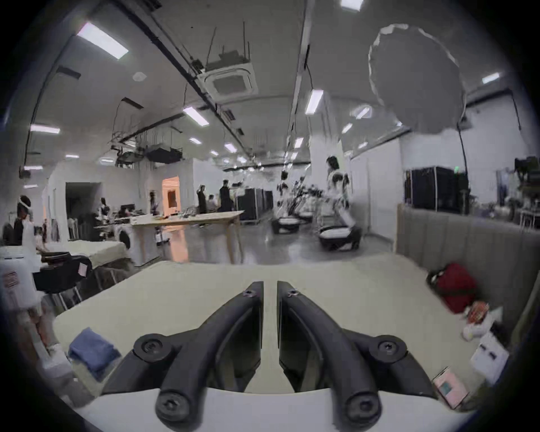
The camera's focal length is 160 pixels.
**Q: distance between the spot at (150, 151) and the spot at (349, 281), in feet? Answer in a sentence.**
The distance separating the spot at (150, 151) and the spot at (349, 281) is roughly 23.8 feet.

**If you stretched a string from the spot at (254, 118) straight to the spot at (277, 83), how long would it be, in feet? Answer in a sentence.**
The direct distance between the spot at (254, 118) and the spot at (277, 83) works out to 9.0 feet.

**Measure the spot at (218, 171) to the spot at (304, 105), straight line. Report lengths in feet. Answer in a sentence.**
Between the spot at (218, 171) and the spot at (304, 105), the distance is 17.9 feet.

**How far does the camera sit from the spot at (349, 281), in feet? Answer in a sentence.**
The z-distance from the camera to the spot at (349, 281) is 2.5 feet.

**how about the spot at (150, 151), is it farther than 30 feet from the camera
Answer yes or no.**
No.

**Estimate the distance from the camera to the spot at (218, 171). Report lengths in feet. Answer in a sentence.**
The camera depth at the spot at (218, 171) is 26.6 feet.

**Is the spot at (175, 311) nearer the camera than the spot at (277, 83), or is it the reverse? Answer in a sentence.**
Of the spot at (277, 83) and the spot at (175, 311), the one nearer the lens is the spot at (175, 311).

